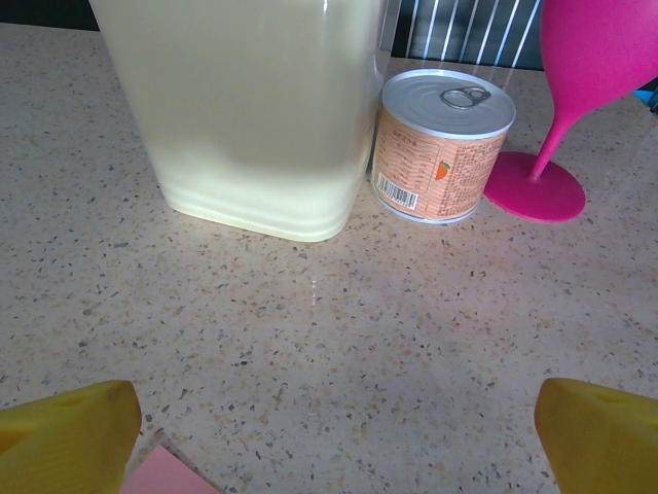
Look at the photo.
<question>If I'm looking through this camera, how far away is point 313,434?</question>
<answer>163 millimetres</answer>
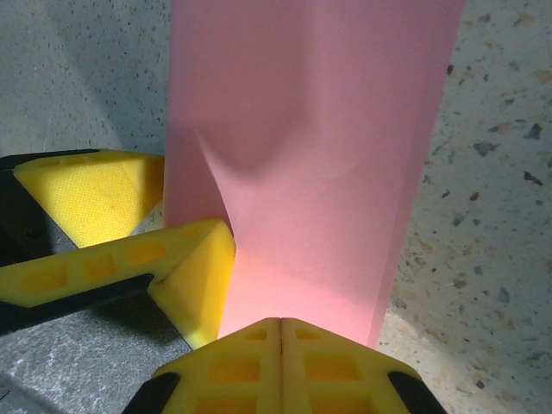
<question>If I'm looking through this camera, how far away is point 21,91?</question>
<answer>332 millimetres</answer>
